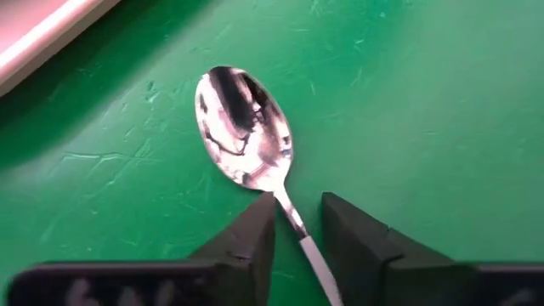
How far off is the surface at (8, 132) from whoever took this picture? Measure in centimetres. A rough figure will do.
approximately 13 cm
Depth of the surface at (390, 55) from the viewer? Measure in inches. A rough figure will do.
approximately 5 in
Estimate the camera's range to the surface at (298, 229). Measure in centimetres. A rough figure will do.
approximately 10 cm
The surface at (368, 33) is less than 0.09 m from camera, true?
no
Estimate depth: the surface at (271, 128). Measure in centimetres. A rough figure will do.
approximately 11 cm
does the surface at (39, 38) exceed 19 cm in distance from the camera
no
